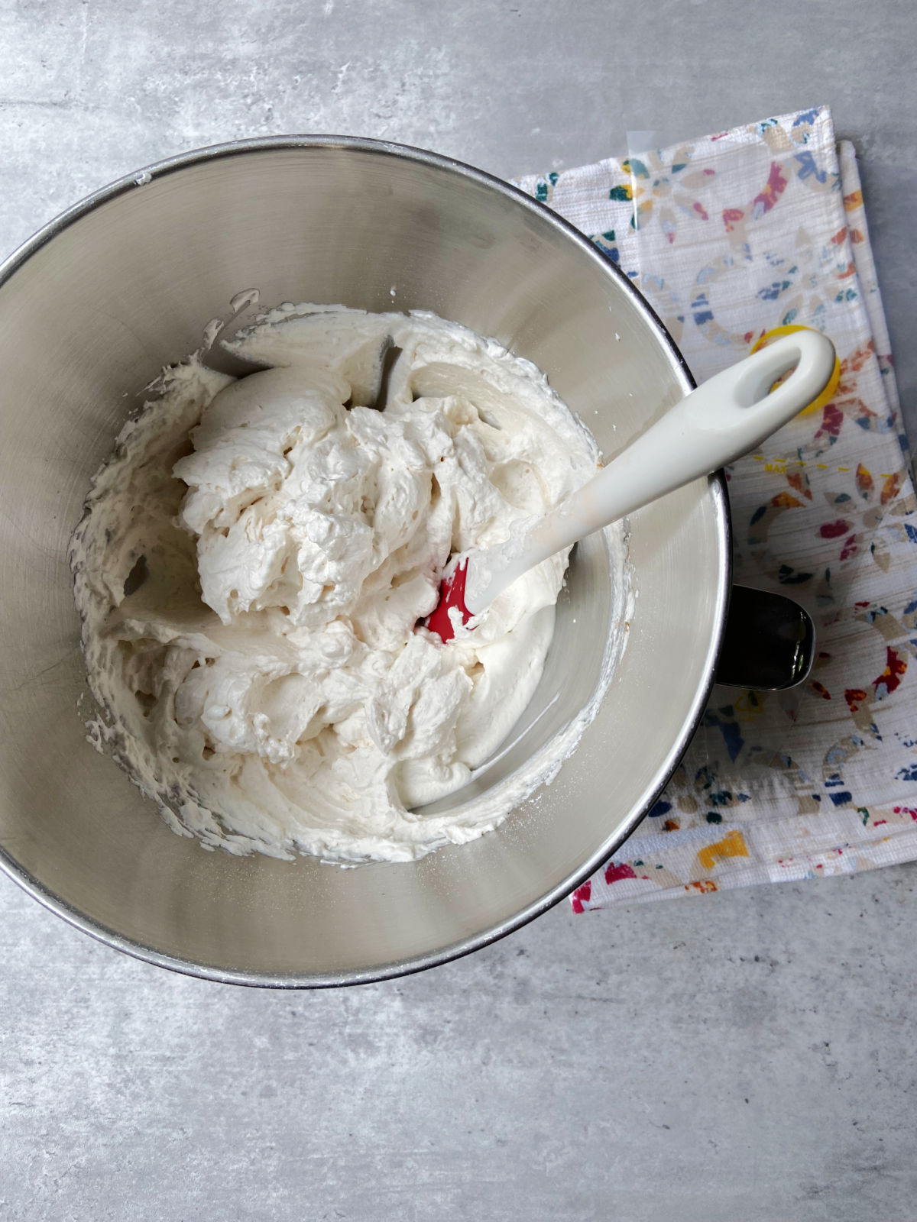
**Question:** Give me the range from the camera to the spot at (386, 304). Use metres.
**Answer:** 0.35 m

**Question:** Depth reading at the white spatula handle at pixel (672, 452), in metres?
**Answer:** 0.26 m

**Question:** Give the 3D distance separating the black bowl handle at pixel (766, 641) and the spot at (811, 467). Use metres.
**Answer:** 0.11 m

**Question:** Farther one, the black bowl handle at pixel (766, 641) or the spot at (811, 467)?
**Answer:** the spot at (811, 467)

